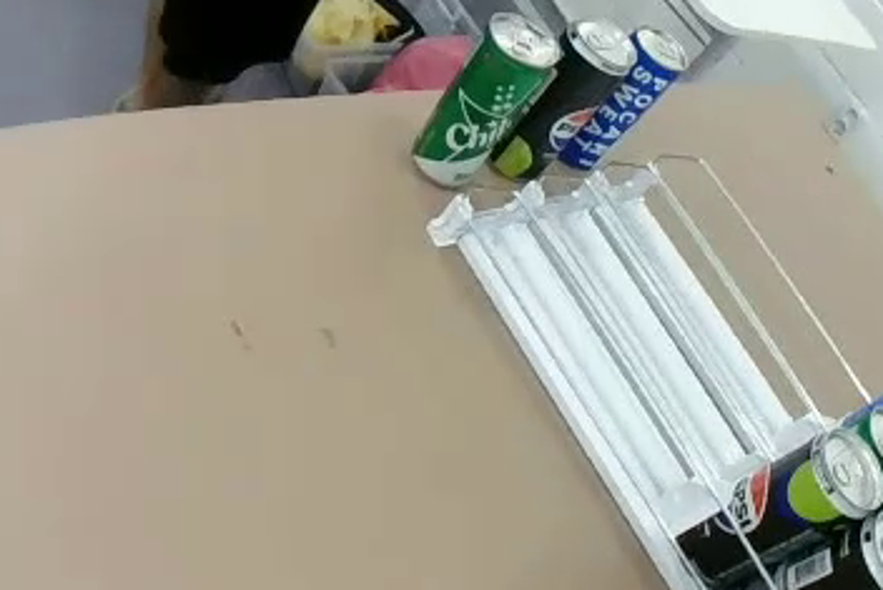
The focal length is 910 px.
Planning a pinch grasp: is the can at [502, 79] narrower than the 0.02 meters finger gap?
No
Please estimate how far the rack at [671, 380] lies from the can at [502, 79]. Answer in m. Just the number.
0.253
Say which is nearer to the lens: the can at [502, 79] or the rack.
can
